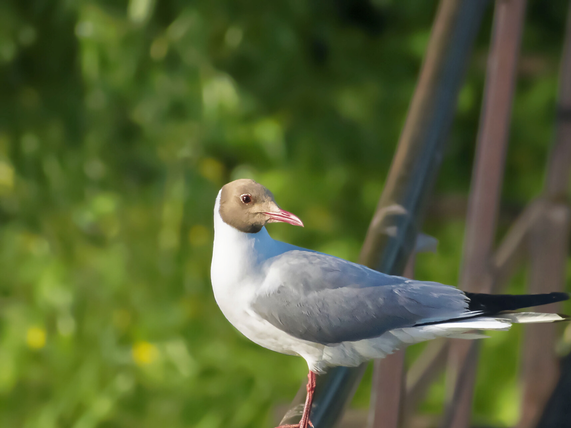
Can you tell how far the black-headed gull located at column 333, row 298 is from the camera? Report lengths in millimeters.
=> 887 mm
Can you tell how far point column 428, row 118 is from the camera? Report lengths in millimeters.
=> 1139 mm
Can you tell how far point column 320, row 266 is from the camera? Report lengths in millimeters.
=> 892 mm
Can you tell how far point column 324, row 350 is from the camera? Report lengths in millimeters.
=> 891 mm
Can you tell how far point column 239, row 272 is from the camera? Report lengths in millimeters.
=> 870 mm
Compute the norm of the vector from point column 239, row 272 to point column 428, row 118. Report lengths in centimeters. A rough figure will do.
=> 37 cm
